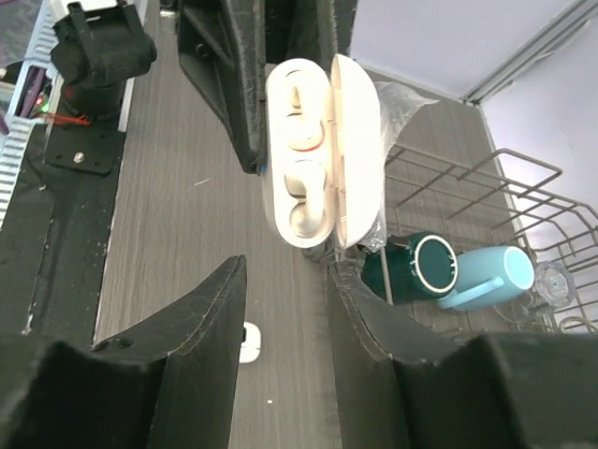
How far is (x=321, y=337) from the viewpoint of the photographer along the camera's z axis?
52.8cm

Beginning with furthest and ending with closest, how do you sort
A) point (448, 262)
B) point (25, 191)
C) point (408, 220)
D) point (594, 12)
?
1. point (594, 12)
2. point (408, 220)
3. point (448, 262)
4. point (25, 191)

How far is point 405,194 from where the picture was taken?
69.7 cm

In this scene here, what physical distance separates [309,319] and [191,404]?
469mm

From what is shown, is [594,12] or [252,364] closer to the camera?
[252,364]

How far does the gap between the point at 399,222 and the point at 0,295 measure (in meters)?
0.526

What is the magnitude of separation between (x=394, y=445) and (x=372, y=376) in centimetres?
1.0

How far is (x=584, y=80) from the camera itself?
2.507 ft

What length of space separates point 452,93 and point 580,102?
0.888ft

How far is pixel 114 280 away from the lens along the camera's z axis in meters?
0.446

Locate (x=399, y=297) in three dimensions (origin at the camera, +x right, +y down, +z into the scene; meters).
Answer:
(0.124, 0.089, 0.521)

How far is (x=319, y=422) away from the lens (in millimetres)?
483

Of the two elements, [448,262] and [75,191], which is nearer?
[75,191]

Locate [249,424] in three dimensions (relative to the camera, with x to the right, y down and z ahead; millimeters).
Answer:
(-53, 214, 449)

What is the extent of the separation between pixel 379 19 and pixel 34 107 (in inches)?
23.80

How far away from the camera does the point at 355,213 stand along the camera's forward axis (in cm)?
14.0

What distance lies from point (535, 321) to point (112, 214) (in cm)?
66.1

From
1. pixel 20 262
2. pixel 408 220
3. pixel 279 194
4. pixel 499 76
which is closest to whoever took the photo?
pixel 279 194

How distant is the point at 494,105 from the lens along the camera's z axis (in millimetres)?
944

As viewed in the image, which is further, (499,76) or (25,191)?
(499,76)

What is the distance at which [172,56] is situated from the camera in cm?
60.1

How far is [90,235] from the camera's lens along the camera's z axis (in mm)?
452

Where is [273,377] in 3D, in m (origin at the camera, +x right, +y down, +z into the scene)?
(-0.029, 0.174, 0.480)
